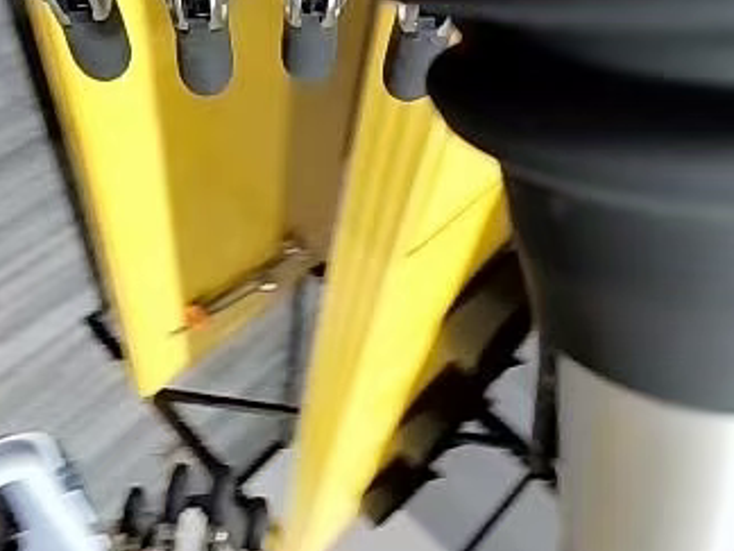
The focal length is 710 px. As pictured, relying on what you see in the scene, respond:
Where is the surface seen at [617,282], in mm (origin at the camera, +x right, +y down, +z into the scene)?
(21, 0, 65)

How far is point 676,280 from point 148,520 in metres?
0.318

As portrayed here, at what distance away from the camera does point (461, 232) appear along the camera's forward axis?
1.605 ft

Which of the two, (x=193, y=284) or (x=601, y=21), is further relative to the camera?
(x=193, y=284)

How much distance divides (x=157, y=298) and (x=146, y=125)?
0.298 m

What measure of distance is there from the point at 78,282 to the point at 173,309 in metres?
0.195

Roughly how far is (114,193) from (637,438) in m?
0.734

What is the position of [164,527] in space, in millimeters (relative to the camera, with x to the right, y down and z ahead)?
(-93, 115, 327)

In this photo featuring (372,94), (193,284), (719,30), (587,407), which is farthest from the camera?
(193,284)

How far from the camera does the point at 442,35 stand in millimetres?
138

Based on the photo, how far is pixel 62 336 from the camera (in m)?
1.110

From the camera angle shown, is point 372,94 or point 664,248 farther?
point 372,94

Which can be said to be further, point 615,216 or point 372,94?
point 372,94

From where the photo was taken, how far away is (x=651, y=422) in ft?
0.239

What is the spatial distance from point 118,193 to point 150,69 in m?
0.152

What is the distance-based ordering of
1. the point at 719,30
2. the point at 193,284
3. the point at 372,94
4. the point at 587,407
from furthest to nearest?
the point at 193,284
the point at 372,94
the point at 587,407
the point at 719,30

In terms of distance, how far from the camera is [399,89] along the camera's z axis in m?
0.159

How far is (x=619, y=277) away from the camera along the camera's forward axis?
0.213 feet

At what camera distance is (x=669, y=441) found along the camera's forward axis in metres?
0.073

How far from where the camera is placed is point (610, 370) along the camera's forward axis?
7.2 cm

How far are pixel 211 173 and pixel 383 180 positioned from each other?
0.517 metres

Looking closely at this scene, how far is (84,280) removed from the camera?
1065mm

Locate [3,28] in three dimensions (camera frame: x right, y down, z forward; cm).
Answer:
(-39.1, -26.9, 70.8)
